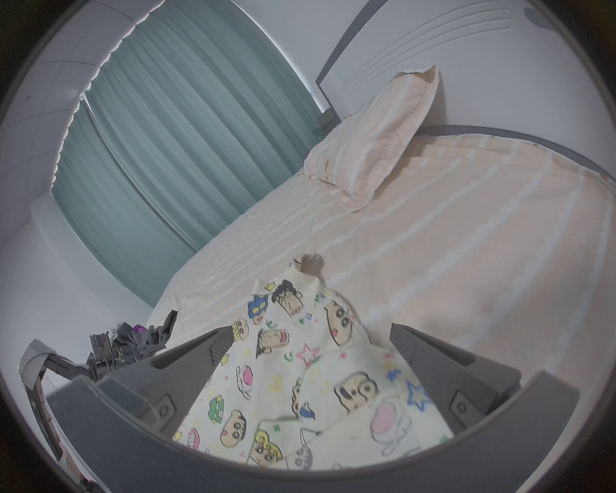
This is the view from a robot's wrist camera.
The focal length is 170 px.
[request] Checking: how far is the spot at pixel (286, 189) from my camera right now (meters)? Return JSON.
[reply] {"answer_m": 0.867}
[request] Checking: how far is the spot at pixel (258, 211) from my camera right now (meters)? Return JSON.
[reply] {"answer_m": 0.891}
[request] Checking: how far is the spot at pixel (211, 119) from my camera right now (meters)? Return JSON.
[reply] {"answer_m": 1.021}
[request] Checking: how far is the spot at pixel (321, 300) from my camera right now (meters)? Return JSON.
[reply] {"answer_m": 0.209}
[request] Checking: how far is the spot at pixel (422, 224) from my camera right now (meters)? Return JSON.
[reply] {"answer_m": 0.216}
